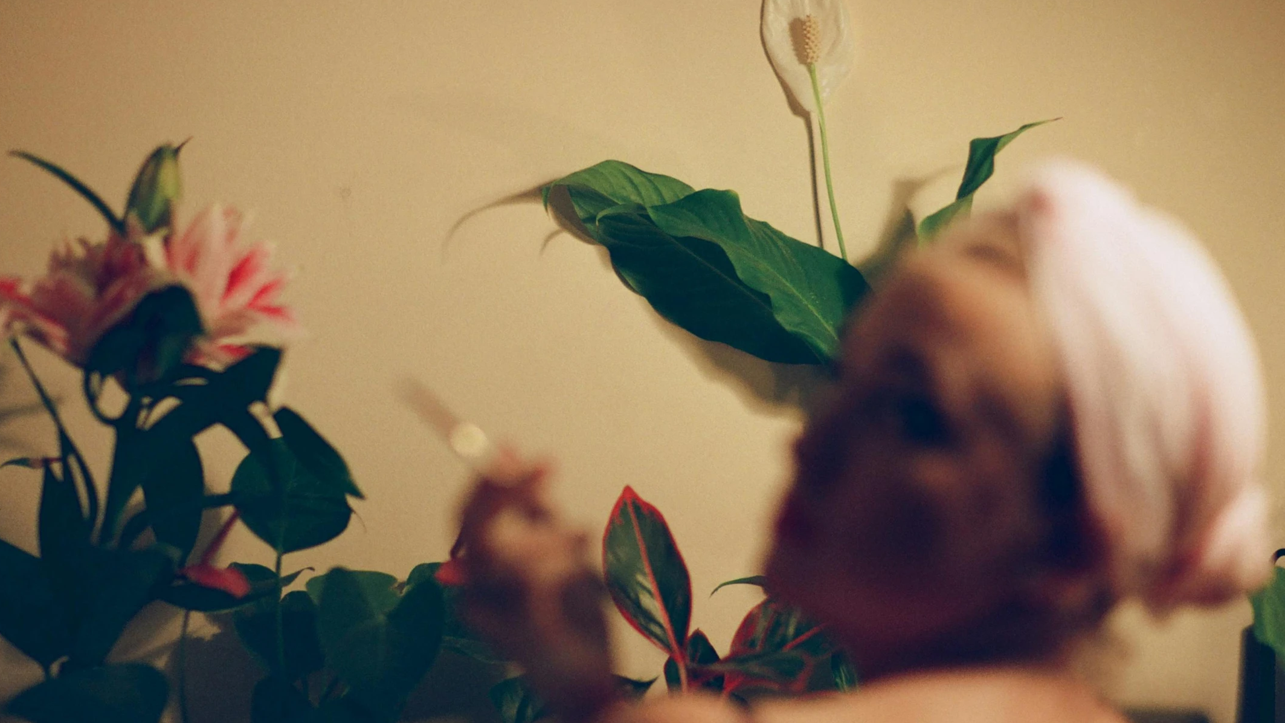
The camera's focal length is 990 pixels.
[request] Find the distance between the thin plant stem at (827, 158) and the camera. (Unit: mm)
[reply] 629 millimetres
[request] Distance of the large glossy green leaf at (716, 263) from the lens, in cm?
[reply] 57.8 centimetres
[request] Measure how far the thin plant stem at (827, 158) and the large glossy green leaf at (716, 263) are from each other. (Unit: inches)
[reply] 4.6 inches
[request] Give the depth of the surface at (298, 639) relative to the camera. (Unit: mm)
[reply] 490 millimetres
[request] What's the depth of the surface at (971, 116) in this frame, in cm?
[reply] 65.8 centimetres
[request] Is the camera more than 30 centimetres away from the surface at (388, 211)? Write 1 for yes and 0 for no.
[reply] 1
